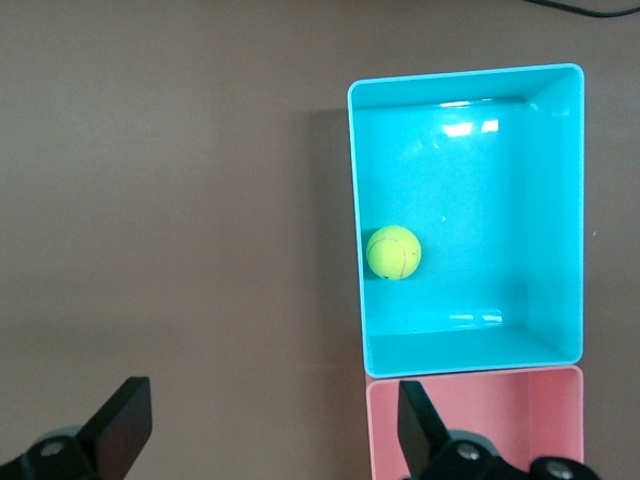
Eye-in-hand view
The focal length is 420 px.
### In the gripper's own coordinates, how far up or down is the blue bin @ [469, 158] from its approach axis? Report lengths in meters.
0.113 up

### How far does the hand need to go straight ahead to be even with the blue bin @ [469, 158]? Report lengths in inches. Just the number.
14.6

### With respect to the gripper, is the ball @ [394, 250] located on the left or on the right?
right

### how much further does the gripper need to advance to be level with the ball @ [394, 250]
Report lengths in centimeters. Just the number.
31.0

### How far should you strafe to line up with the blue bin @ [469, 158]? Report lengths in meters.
0.217 right

